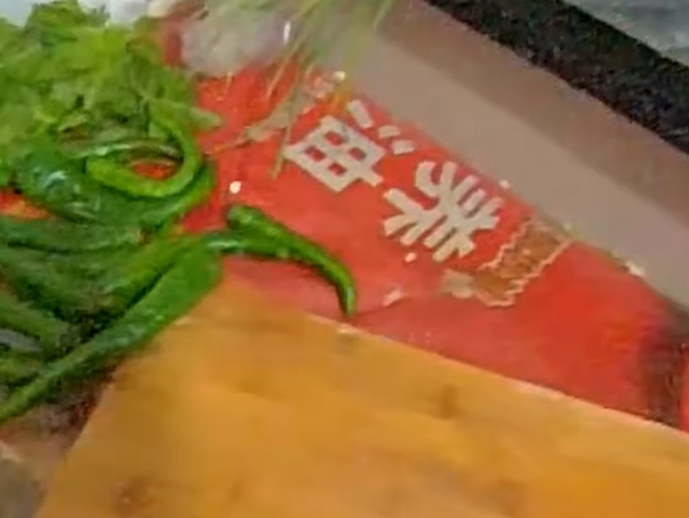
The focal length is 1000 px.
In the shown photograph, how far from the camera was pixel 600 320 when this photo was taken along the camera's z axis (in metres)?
0.548

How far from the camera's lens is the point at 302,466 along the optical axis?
450mm

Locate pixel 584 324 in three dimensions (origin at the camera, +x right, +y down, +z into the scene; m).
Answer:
(0.128, 0.035, 0.547)

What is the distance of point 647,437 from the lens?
18.81 inches

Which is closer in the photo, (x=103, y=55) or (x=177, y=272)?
(x=177, y=272)

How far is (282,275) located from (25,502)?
16.7 cm

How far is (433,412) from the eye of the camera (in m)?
0.472

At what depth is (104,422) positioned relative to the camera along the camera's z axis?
0.451m

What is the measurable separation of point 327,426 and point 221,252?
108mm

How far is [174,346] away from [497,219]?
21.6cm

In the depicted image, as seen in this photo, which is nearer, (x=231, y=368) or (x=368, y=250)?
(x=231, y=368)

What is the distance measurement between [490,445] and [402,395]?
0.152 ft

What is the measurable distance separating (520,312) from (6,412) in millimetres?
273

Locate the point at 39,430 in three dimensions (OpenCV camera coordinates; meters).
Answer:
(-0.144, 0.081, 0.466)

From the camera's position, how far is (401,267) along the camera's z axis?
0.562 metres

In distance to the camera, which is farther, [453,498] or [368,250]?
[368,250]

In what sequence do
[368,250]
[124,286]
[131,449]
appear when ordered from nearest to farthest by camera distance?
1. [131,449]
2. [124,286]
3. [368,250]

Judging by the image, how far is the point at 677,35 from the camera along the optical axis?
1.664 feet

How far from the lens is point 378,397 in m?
0.474

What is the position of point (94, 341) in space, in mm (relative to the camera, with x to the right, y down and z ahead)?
(-120, 39, 473)

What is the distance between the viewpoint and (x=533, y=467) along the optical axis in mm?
456

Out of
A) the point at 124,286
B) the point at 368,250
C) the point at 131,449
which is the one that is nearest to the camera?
the point at 131,449

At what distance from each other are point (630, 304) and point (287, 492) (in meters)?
0.228
